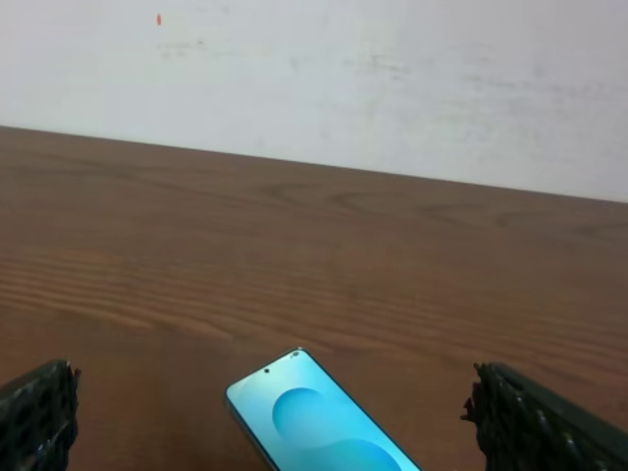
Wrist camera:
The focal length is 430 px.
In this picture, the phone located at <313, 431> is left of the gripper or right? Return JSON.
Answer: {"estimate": "right"}
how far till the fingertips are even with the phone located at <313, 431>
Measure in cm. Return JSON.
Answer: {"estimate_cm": 10.6}
